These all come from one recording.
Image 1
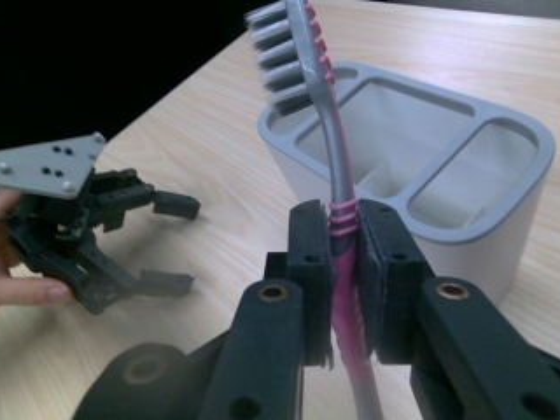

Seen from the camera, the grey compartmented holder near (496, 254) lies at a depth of 15.9 centimeters.
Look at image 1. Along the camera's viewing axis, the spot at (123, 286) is 28.1 centimeters out.
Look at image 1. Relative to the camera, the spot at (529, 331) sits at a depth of 20.8 centimeters.
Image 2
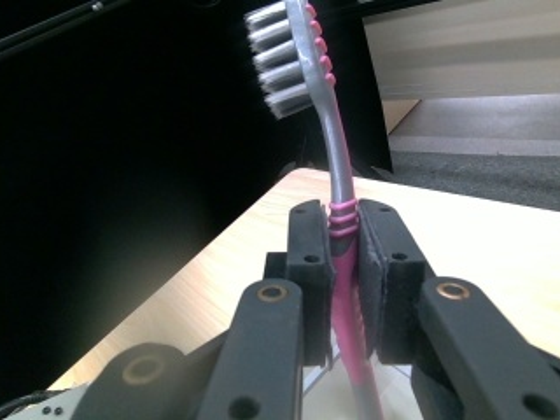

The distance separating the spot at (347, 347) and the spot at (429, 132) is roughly 188.2 centimeters.
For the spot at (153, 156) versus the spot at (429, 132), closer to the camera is the spot at (153, 156).
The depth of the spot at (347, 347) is 11.2 centimeters.
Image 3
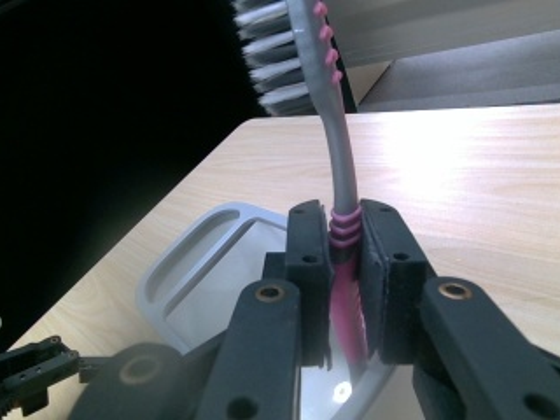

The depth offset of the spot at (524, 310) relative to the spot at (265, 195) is -23.0 centimeters.
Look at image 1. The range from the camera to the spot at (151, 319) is 31.4 centimeters.
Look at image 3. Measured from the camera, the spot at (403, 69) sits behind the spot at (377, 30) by 51.0 centimeters.
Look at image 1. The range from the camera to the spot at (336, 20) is 50.2 centimeters.
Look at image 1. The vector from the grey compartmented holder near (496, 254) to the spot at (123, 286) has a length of 24.2 centimeters.
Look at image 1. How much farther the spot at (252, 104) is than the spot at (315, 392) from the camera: 22.0 centimeters.
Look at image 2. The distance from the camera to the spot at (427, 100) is 203.3 centimeters.
